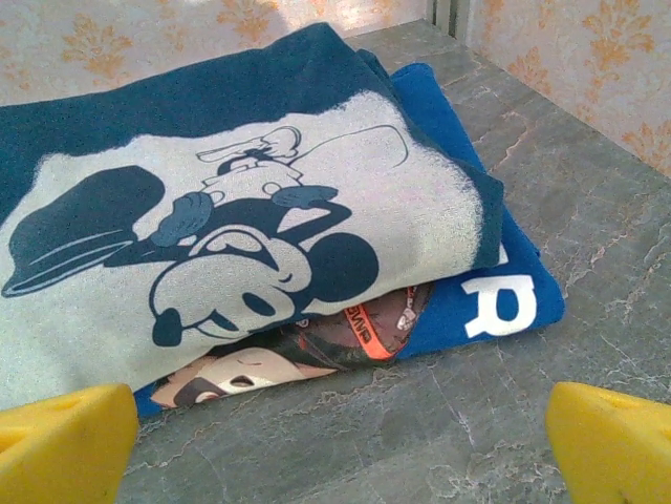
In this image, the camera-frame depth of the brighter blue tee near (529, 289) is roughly 6 in.
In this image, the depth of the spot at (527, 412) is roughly 6 in.
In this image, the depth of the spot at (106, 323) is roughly 5 in.
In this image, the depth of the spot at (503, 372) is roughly 6 in.
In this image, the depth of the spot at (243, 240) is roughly 6 in.
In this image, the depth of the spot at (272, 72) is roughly 10 in.
